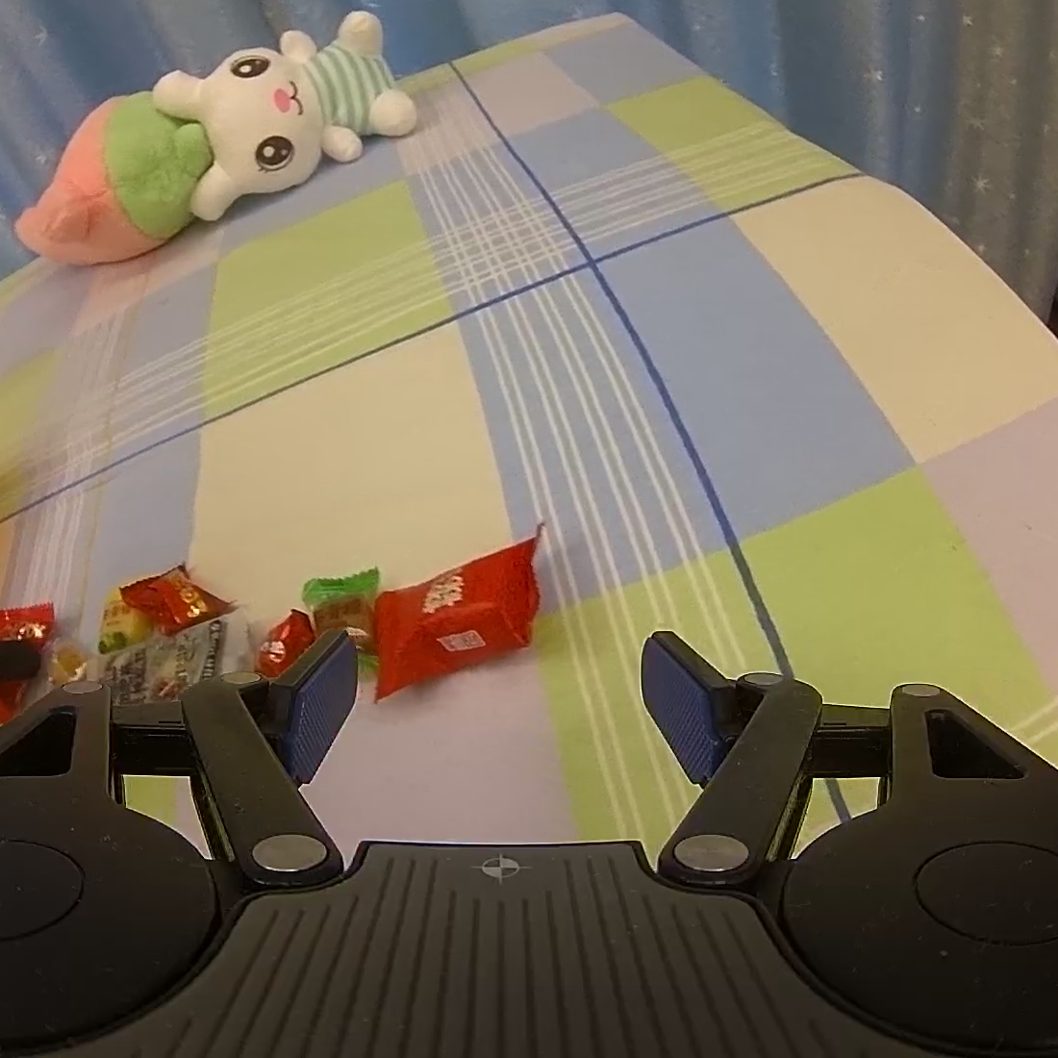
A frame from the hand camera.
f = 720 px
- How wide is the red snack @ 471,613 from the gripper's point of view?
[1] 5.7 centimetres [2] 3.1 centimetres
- [2]
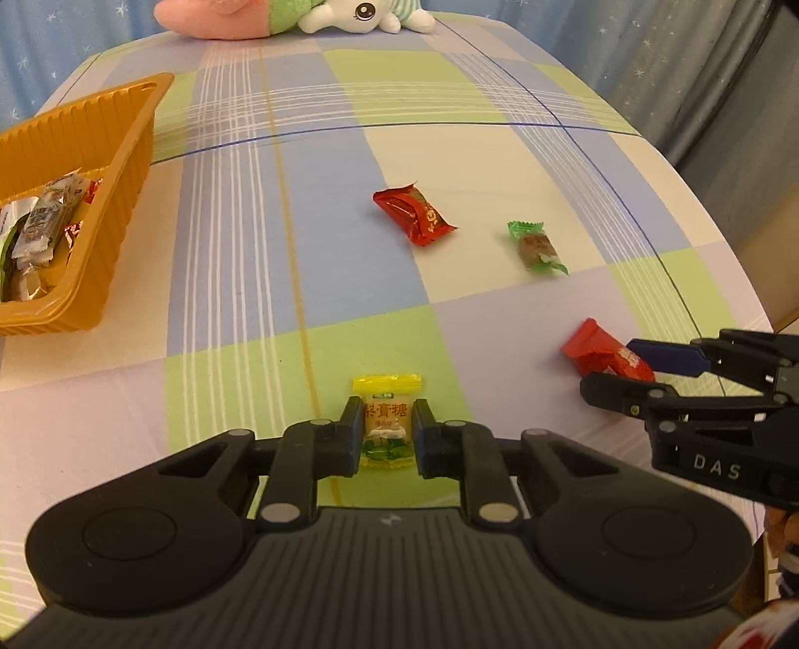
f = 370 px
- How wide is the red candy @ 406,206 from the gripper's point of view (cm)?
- 2.3 centimetres.
